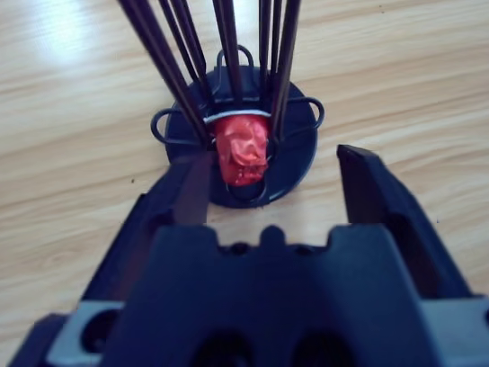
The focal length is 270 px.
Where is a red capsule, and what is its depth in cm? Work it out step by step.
Pixel: (244, 150)
Opposite edges: (217, 154), (267, 144)
Span in the image = √((267 − 217)² + (154 − 144)²) = 51 px
Physical span ≈ 2.4 cm
Distance = focal length × physical span ÷ span in the image = 270 × 2.4 ÷ 51 = 12.7 cm
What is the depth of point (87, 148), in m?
0.19
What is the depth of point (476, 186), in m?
0.20
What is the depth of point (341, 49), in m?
0.22
